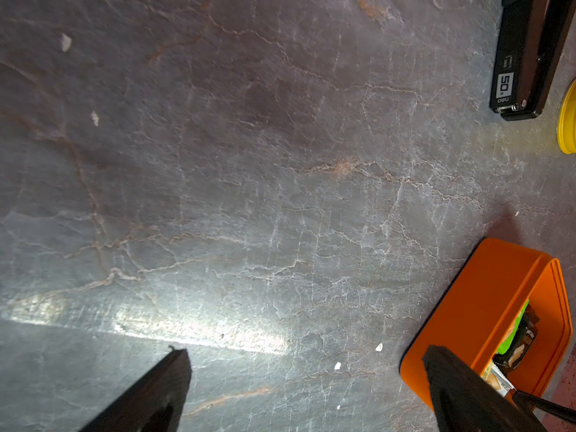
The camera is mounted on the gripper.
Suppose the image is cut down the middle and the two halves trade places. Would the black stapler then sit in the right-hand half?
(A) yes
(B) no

B

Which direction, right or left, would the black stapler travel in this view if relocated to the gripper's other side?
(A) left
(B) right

A

